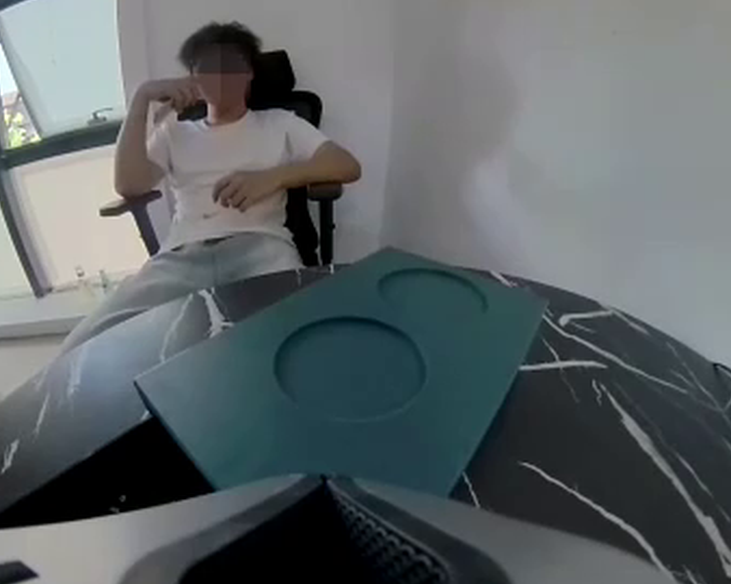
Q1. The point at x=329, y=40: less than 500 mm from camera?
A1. No

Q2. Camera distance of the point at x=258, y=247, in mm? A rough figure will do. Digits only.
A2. 726

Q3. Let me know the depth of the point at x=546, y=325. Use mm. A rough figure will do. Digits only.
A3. 328

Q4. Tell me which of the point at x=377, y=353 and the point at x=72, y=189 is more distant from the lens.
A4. point at x=72, y=189

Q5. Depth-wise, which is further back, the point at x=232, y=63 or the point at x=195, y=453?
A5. point at x=232, y=63

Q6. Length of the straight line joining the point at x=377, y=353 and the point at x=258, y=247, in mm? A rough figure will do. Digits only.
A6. 619

